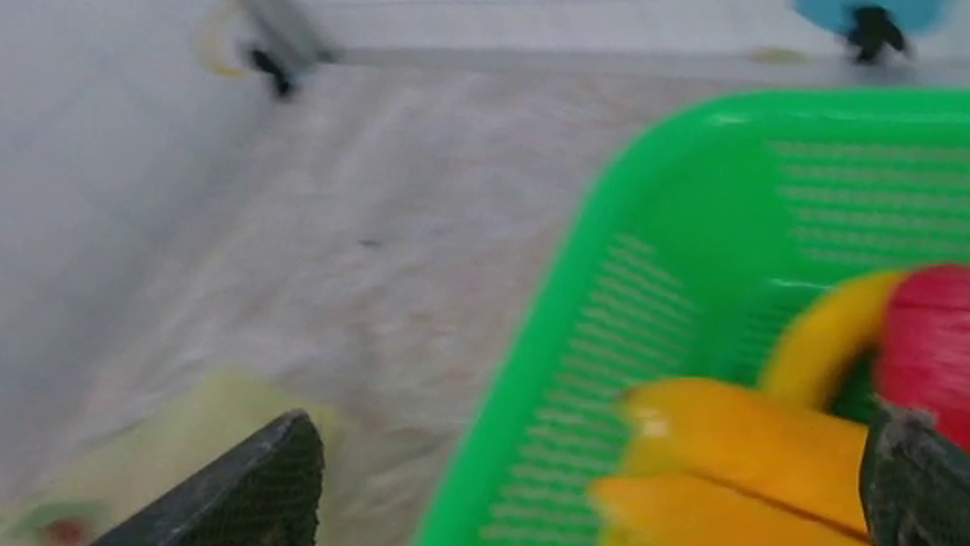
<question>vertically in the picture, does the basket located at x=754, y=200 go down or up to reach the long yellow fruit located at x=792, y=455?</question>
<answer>Down.</answer>
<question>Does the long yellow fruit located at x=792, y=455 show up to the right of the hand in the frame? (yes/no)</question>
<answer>Yes.</answer>
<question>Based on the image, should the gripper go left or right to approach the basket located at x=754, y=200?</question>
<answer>Right.</answer>
